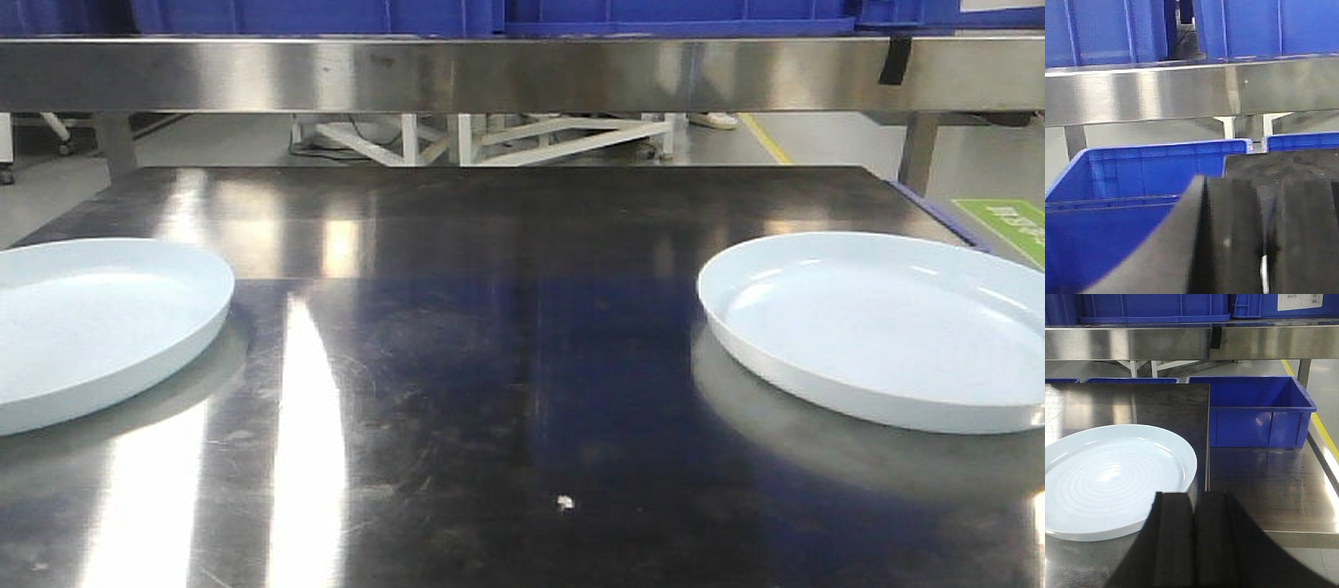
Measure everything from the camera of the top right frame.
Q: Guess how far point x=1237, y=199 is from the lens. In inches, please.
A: Close to 4.3 in.
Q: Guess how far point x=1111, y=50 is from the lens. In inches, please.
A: Close to 26.7 in.
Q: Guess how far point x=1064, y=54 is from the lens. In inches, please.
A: Close to 26.9 in.
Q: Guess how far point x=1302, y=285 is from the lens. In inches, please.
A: Close to 3.3 in.
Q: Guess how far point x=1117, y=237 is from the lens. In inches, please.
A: Close to 50.2 in.
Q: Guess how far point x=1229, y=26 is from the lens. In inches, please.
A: Close to 26.2 in.
